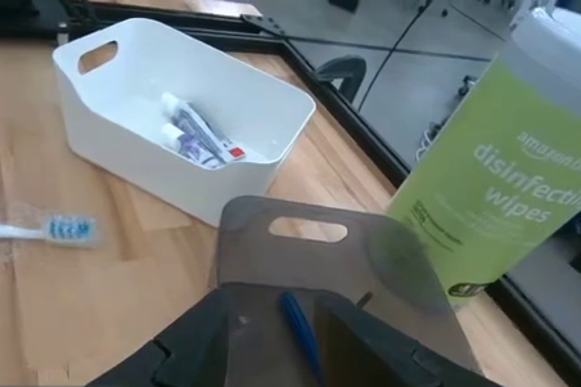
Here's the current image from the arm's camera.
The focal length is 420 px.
(1) Checking: how far is the green canister from my camera right now, in millimeters?
Solution: 238 mm
(2) How wide should I open the fingers to get around the white bin at 257,108, in millimeters?
Solution: 194 mm
(3) Give me the range from the camera to the white bin at 257,108. Measure in millimeters.
Solution: 407 mm
